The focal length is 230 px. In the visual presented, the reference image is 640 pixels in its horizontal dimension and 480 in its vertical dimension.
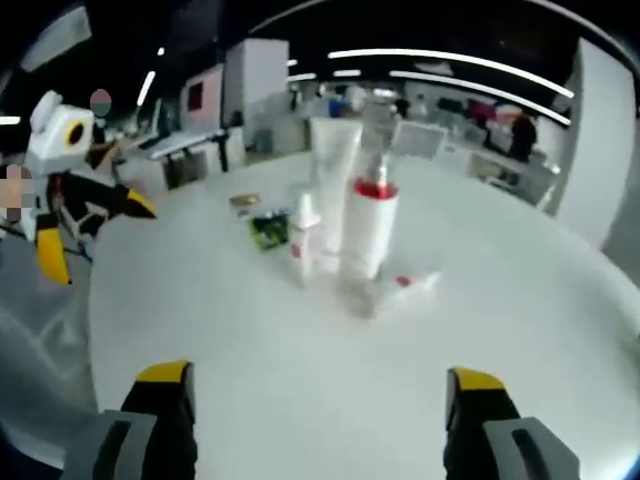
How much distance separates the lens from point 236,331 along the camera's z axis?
22.2 cm

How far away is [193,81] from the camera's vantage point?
0.691 m

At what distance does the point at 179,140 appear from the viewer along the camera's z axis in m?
0.675

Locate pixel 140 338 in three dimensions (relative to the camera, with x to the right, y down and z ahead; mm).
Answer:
(-211, 109, 198)

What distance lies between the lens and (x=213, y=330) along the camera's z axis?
221 millimetres

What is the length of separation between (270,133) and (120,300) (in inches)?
157.60

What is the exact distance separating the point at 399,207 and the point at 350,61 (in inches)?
183.19

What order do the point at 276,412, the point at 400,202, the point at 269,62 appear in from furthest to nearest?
the point at 269,62 > the point at 400,202 > the point at 276,412

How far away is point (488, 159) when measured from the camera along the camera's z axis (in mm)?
1795

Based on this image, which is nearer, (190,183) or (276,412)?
(276,412)

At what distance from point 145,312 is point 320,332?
0.740ft

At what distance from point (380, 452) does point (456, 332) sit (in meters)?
0.156

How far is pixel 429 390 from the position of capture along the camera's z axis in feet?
0.540

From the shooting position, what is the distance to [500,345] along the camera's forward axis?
19.4cm

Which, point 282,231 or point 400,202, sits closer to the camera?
point 282,231

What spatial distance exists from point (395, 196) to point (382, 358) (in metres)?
0.157

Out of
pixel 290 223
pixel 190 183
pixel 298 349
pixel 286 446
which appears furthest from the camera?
pixel 190 183

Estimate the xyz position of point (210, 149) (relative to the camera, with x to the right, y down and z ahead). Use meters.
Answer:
(-0.977, -0.833, 1.853)

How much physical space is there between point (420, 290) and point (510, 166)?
2370mm

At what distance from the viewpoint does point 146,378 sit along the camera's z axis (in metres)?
0.069

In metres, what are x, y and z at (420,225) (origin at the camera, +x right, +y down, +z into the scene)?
(0.192, -0.031, 0.422)

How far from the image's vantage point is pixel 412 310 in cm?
24.9

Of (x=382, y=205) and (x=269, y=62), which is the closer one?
(x=382, y=205)
